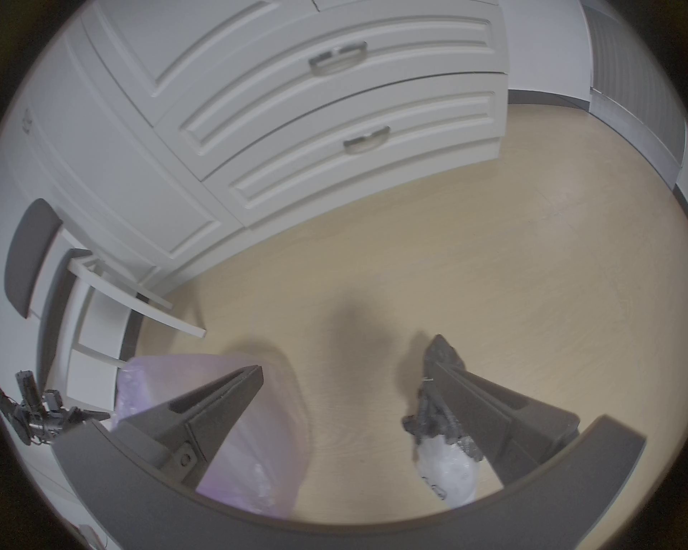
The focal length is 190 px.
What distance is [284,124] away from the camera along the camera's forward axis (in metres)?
0.31

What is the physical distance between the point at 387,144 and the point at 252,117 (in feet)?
0.99

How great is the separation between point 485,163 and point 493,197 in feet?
0.54

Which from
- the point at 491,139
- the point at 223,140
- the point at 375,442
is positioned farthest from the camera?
the point at 491,139

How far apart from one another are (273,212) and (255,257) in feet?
0.51

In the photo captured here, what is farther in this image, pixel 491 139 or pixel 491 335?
pixel 491 139

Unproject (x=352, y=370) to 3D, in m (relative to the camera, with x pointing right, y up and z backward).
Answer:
(0.015, -0.162, -0.295)

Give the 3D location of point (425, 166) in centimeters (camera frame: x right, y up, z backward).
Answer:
(22.1, 29.2, -43.4)

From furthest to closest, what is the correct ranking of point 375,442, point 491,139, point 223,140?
point 491,139, point 223,140, point 375,442

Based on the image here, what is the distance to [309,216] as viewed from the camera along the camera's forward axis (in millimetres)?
531

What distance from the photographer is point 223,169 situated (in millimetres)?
354

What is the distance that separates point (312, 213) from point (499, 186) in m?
0.52

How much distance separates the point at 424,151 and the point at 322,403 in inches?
23.31

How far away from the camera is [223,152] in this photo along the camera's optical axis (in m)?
0.32

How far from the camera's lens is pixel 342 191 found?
479mm

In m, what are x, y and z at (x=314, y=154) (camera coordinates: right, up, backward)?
(-0.067, 0.272, -0.374)

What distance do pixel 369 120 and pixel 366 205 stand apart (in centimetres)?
21.5

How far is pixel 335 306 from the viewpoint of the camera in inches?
14.54

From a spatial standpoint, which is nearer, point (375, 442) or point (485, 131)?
point (375, 442)

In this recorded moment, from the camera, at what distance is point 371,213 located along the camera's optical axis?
466mm

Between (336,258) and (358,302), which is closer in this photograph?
(358,302)

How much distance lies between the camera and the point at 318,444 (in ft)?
0.81

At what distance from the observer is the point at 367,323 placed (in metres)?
0.33
